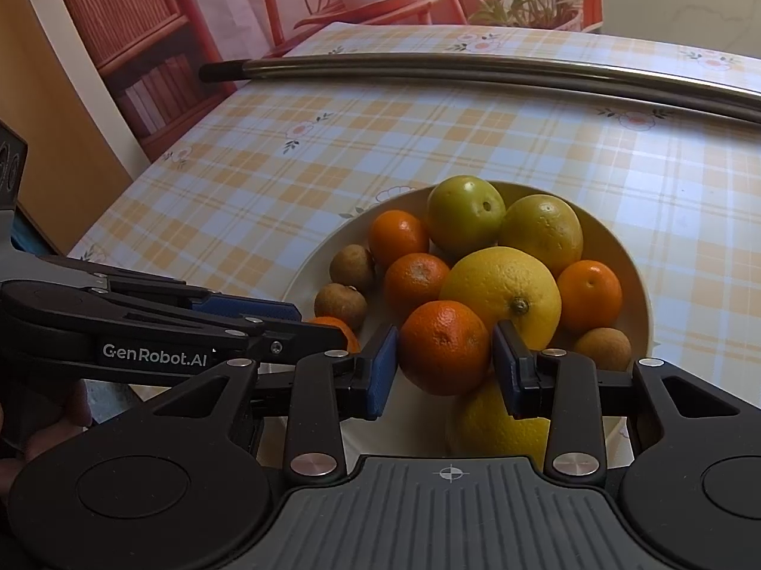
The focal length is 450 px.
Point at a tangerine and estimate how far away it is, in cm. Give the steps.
Pixel: (444, 344)
Edge pixels: (444, 300), (444, 395)
Size in pixels = 395 - 300 = 95 px
Real size ≈ 3.1 cm
Distance = focal length · real size / size in pixels = 450 · 3.1 / 95 = 14.7 cm
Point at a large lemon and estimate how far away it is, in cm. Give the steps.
Pixel: (501, 282)
Edge pixels: (453, 266), (559, 315)
Size in pixels = √((559 - 453)² + (315 - 266)²) = 117 px
Real size ≈ 5.1 cm
Distance = focal length · real size / size in pixels = 450 · 5.1 / 117 = 19.6 cm
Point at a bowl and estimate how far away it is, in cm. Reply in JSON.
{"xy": [411, 427], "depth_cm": 20.5}
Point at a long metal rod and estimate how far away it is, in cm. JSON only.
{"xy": [703, 96], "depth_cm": 31.9}
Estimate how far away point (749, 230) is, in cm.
24.3
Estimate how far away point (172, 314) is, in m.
0.14
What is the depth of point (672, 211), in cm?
26.9
